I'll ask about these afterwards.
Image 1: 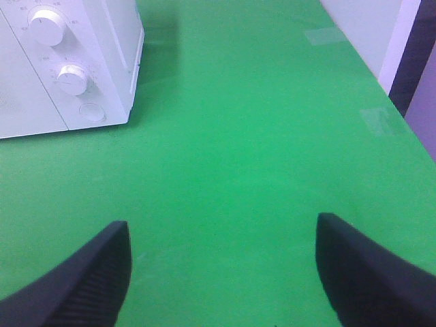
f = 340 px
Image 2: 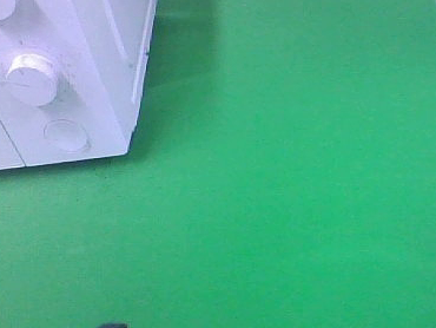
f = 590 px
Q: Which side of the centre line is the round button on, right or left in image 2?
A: left
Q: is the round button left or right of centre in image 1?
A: left
